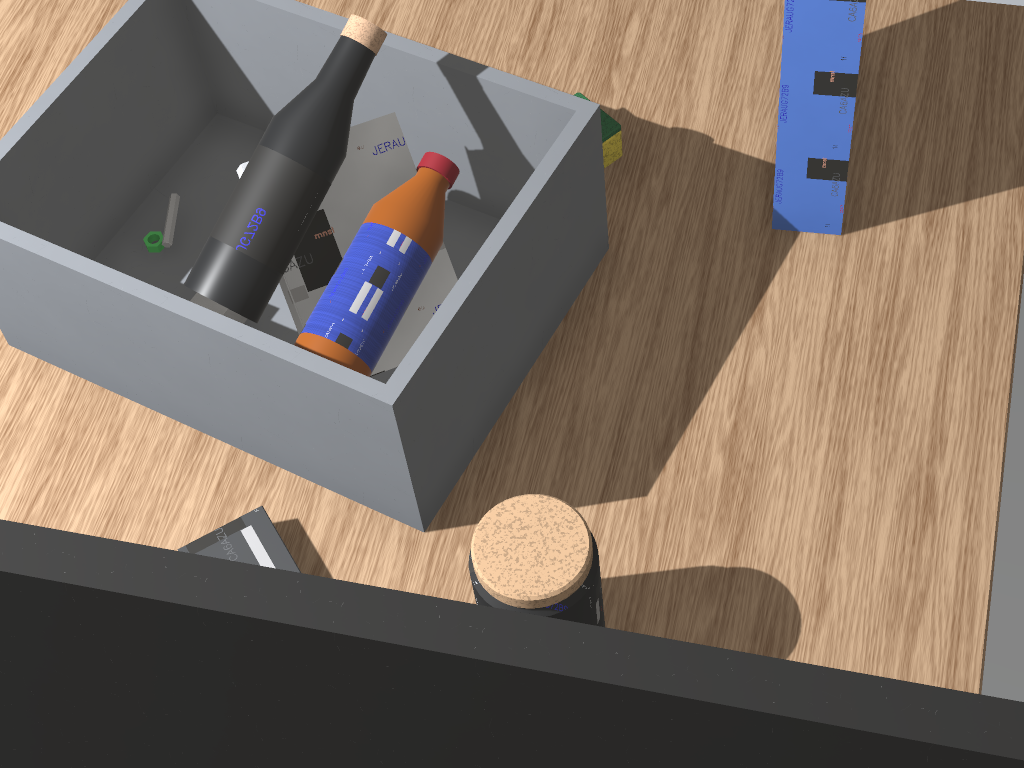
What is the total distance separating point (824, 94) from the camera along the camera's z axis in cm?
130.3

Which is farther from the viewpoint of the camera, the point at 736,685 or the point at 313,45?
the point at 313,45

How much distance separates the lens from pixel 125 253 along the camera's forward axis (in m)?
1.482

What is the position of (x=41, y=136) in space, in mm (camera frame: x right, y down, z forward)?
(-365, -192, 1359)

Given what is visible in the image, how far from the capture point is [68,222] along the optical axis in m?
1.430

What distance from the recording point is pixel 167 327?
49.31 inches

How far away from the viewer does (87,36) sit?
164.3 cm

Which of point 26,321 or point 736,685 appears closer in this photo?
point 736,685

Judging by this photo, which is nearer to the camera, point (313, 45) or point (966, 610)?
point (966, 610)

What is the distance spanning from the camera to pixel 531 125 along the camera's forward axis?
52.97 inches

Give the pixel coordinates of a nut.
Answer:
[153, 238]

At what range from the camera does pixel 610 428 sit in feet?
4.409

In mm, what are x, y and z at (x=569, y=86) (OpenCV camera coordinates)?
(51, -264, 1553)

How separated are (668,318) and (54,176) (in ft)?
1.644

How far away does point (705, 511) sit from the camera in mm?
1295

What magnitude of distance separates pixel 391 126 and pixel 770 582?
44.2 cm

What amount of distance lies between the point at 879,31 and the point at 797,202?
0.807 feet

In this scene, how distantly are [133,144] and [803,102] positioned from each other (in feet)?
1.833
